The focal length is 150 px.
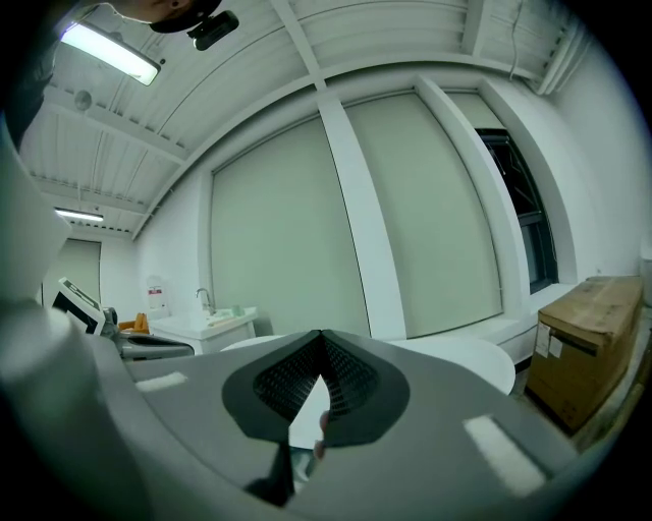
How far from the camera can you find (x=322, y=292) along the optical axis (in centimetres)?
107.8

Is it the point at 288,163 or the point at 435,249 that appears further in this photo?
the point at 288,163

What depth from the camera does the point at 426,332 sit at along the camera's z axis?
2.783 ft

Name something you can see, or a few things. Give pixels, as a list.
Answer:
- tub [463, 357]

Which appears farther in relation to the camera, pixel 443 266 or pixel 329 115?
pixel 329 115

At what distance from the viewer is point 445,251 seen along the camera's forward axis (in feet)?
2.780

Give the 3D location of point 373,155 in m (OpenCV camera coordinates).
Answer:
(0.377, -0.779, 1.024)

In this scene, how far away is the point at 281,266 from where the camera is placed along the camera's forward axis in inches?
46.87

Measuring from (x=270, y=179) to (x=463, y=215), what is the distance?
1569mm

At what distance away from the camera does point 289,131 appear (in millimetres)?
1281

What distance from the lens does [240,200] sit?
139.1 cm

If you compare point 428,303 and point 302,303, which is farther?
point 302,303

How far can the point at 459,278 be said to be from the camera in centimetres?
80.5

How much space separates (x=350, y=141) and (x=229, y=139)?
4.586 feet

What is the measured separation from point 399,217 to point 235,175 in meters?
1.688

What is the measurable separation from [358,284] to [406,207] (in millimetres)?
621

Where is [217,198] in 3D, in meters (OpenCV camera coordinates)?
(-1.237, -0.678, 1.527)

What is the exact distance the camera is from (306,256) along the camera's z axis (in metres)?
1.133
